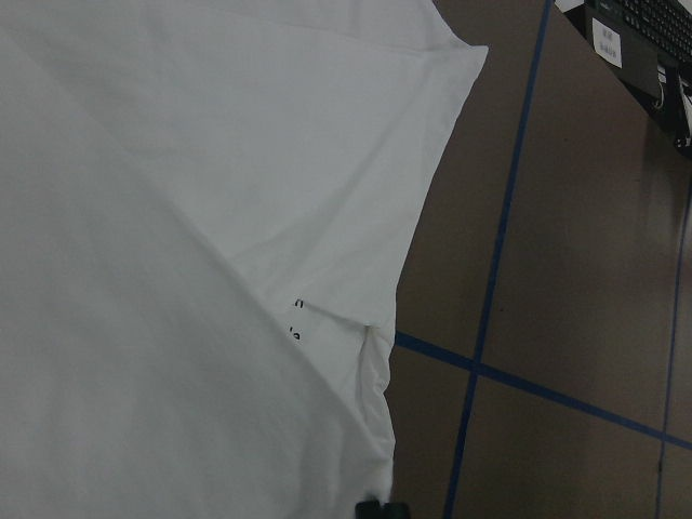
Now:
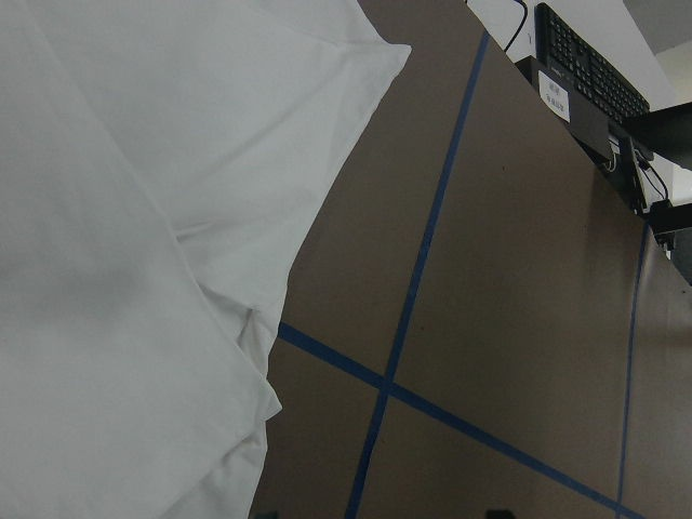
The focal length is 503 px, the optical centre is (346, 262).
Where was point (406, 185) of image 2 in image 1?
[482, 180]
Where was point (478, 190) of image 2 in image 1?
[544, 169]
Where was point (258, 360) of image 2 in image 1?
[380, 368]
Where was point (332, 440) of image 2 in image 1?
[437, 420]
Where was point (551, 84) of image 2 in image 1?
[605, 31]
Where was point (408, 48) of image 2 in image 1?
[485, 48]
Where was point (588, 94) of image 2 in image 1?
[636, 25]
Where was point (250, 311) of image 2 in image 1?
[368, 327]
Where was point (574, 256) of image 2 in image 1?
[628, 213]
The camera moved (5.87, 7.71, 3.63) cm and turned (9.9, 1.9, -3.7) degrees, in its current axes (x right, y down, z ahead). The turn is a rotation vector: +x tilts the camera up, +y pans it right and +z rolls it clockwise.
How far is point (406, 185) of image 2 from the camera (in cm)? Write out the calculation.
Same point in image 1: (482, 180)
Lens distortion: small
With the camera's turn undone = (482, 180) rotated by (-9.9, -1.9, 3.7) degrees = (465, 276)
Shift in y = 276 - 185 = 91 px
Pixels from centre = 276 - 262 = 14 px
Depth = (focal length * move down - pixels from centre * move ahead) / shift = (503 * 7.71 - 14 * 3.63) / 91 = (3878.13 - 50.82) / 91 = 3827.31 / 91 = 42.1 cm
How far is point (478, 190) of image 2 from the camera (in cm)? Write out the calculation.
Same point in image 1: (544, 169)
Lens distortion: small
With the camera's turn undone = (544, 169) rotated by (-9.9, -1.9, 3.7) degrees = (525, 270)
Shift in y = 270 - 190 = 80 px
Pixels from centre = 270 - 262 = 8 px
Depth = (focal length * move down - pixels from centre * move ahead) / shift = (503 * 7.71 - 8 * 3.63) / 80 = (3878.13 - 29.04) / 80 = 3849.09 / 80 = 48.1 cm
